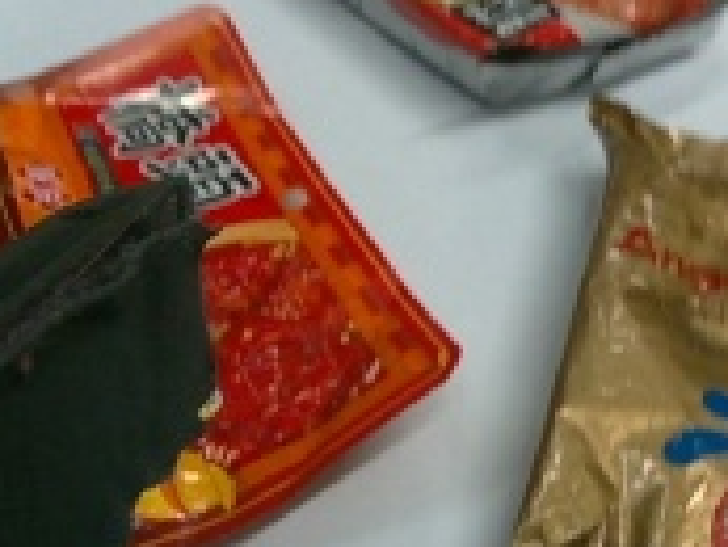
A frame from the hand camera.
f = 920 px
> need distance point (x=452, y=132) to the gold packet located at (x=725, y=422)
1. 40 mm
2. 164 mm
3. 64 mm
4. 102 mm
2.
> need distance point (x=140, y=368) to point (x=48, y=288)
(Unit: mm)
12 mm
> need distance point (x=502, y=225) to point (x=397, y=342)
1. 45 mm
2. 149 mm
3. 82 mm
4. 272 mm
3.
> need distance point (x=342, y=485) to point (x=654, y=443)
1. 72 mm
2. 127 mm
1.
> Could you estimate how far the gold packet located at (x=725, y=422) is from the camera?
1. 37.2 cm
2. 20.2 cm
2.
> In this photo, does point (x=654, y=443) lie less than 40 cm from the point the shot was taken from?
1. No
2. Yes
2.
